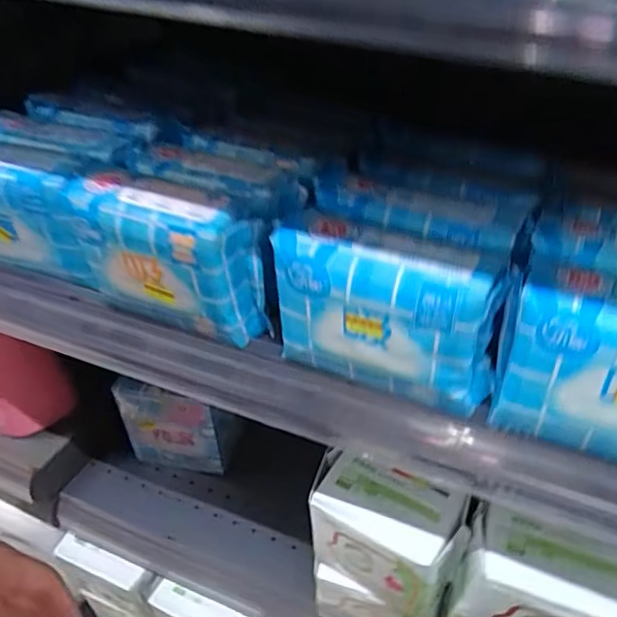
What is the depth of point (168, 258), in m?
0.331
